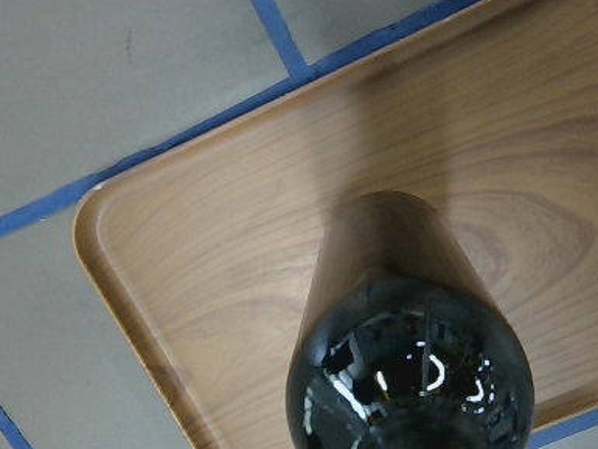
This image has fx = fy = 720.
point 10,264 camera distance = 40.6 cm
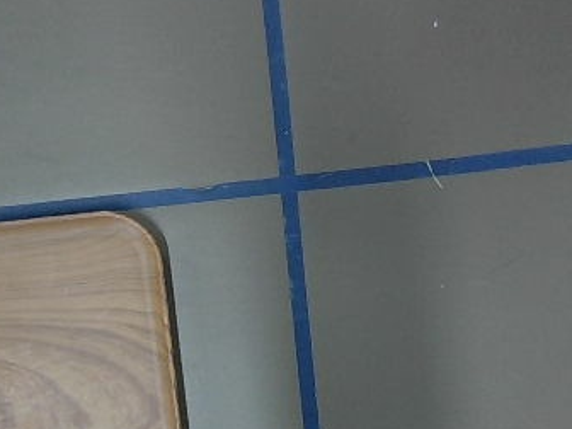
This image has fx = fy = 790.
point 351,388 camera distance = 49.5 cm
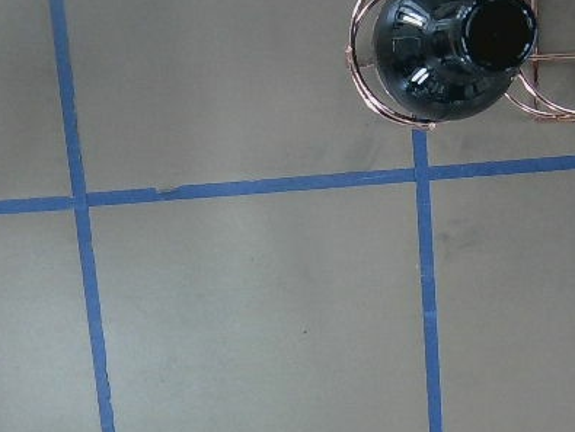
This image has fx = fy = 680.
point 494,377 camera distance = 48.8 cm
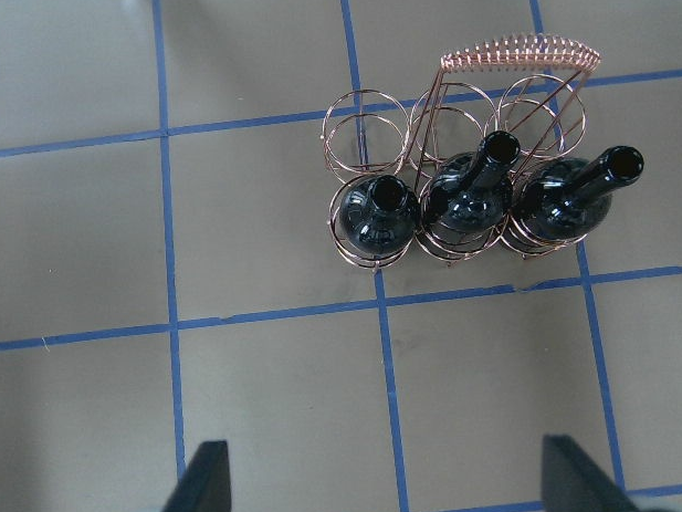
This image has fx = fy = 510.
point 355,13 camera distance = 65.1 cm
